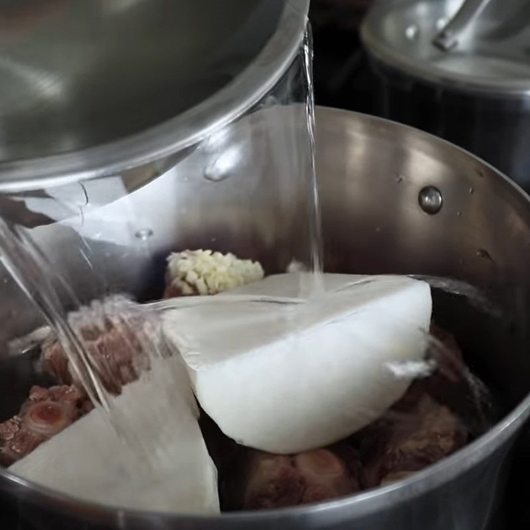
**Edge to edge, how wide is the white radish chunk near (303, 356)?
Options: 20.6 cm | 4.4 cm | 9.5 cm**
9.5 cm

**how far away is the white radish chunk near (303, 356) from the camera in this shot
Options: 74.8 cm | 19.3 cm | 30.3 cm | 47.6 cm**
47.6 cm

